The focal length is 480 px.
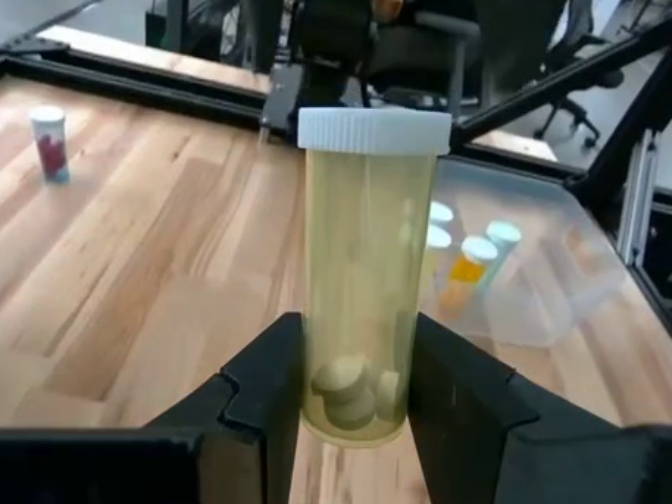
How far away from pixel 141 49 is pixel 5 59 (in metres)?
0.184

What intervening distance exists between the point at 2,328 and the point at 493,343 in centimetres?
35.4

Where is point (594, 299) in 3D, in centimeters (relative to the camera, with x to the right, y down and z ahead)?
(19.1, 3.5, 36.0)

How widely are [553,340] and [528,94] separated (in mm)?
283

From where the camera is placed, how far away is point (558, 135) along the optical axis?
3157 millimetres

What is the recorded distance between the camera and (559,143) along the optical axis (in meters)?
3.064

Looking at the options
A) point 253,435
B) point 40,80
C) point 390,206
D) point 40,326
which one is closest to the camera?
point 253,435

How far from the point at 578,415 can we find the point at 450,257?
0.308m

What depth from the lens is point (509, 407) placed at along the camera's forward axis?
6.6 cm

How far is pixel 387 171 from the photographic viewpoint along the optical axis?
8.0 centimetres

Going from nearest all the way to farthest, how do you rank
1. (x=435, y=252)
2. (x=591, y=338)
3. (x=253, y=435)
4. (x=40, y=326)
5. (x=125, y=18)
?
1. (x=253, y=435)
2. (x=40, y=326)
3. (x=435, y=252)
4. (x=591, y=338)
5. (x=125, y=18)

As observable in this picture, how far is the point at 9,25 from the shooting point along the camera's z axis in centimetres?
259.6

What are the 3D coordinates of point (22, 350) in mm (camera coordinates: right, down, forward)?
(-195, 61, 285)

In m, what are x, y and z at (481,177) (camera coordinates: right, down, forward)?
(0.137, -0.071, 0.458)

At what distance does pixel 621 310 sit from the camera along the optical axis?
0.462 m

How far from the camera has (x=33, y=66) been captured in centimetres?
53.1

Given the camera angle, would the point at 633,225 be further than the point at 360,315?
Yes

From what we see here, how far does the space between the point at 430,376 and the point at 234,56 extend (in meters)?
2.540

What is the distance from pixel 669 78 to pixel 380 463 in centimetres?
49.7

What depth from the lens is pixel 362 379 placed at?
89 millimetres

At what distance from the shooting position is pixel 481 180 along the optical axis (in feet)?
1.506

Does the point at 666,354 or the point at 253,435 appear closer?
the point at 253,435

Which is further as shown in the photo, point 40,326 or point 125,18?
point 125,18
